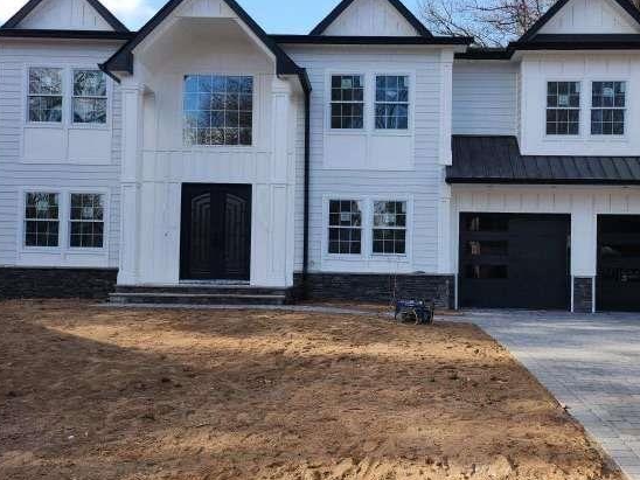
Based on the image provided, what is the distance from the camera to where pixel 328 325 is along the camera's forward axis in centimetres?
1139

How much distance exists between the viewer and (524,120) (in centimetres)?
1667

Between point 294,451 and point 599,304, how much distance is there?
44.3ft

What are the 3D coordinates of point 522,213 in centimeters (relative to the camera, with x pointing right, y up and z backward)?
(529, 71, -1643)

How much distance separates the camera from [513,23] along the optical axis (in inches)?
1143

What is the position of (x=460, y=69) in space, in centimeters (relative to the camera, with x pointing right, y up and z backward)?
(385, 464, -1749)

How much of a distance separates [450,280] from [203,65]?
838 cm

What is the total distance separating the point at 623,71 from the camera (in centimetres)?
1627

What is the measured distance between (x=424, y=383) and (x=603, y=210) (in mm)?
11114

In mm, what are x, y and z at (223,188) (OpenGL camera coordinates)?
(-2444, 1305, -16885)

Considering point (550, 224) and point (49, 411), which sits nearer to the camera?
point (49, 411)

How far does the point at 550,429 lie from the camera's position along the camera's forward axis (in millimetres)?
5561

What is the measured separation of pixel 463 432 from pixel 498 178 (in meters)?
11.3

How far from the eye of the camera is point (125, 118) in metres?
16.2

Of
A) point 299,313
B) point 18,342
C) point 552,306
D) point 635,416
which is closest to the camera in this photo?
point 635,416

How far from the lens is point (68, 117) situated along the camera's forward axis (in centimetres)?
1767

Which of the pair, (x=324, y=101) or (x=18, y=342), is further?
(x=324, y=101)

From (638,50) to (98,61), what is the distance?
549 inches

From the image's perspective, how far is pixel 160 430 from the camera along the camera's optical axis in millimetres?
5796

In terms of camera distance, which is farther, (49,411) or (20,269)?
(20,269)

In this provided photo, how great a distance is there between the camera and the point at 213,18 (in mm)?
15685

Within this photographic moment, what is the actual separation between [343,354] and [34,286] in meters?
11.7

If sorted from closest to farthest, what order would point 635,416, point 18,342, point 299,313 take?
point 635,416 → point 18,342 → point 299,313
